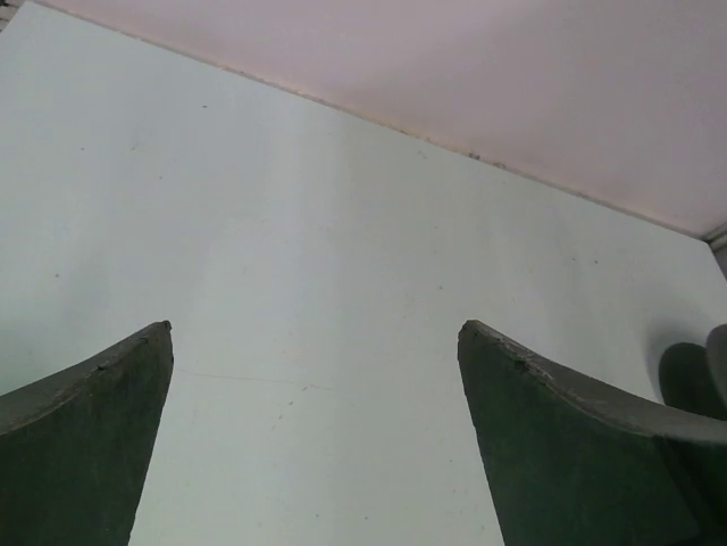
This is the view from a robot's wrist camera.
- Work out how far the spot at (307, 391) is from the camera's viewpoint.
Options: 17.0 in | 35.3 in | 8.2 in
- 17.0 in
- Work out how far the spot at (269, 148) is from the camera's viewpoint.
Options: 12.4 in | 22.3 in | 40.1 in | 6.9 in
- 22.3 in
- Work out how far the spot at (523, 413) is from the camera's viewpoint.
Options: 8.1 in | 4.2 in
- 4.2 in
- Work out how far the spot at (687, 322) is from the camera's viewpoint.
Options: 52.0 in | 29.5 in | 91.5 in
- 29.5 in
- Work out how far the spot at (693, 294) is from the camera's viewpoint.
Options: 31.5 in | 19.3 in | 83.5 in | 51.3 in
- 31.5 in
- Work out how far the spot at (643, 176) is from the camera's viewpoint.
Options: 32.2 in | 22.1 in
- 32.2 in
